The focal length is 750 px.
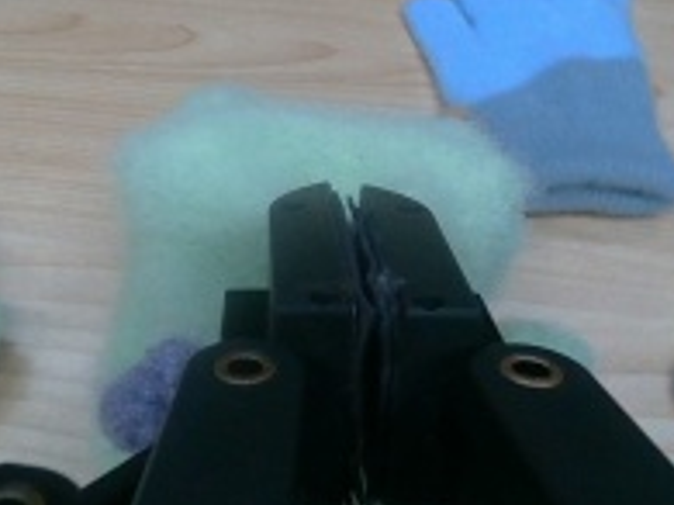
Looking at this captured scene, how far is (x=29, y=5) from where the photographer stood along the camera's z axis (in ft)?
0.86

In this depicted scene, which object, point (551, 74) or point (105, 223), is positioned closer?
point (105, 223)

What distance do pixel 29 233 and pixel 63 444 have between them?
0.06m

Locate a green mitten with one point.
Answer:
(229,191)

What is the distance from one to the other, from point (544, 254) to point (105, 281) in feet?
0.42

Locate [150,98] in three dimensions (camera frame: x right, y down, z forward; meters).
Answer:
(-0.062, -0.051, 0.243)

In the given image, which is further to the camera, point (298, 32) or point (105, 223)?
point (298, 32)

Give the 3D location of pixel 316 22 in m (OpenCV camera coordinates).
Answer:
(-0.008, -0.085, 0.273)

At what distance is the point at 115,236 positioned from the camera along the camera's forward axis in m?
0.21

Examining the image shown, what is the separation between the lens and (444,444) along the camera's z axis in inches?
3.14

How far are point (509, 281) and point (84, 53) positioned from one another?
0.16 m

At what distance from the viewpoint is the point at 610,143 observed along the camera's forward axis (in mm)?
232

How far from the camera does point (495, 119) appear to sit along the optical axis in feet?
0.79

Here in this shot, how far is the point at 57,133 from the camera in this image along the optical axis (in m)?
0.23

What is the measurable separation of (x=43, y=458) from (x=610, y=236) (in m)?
0.17

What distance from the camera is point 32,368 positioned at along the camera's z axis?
189 millimetres

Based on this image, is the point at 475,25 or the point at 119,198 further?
the point at 475,25

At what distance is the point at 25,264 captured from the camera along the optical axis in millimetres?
205
